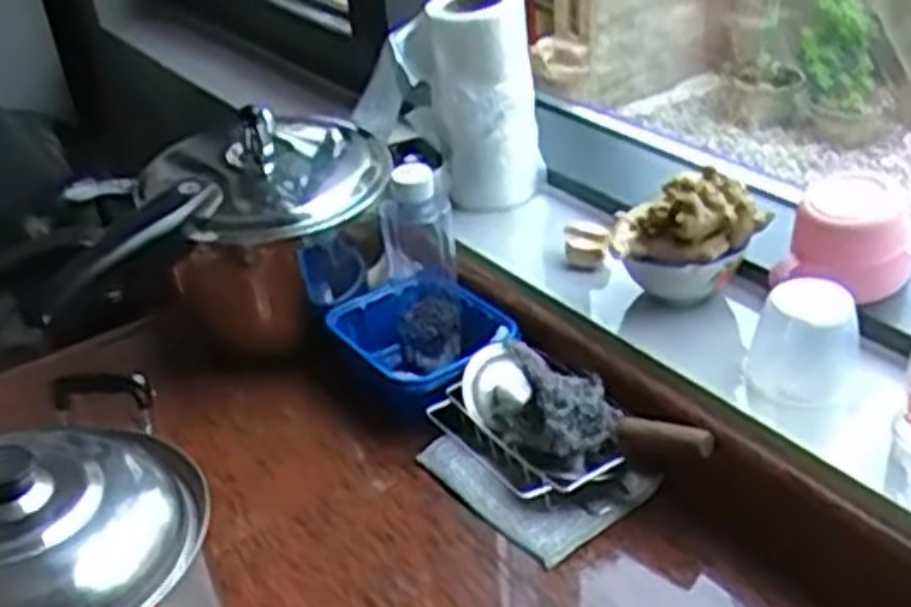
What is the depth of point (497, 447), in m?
0.701
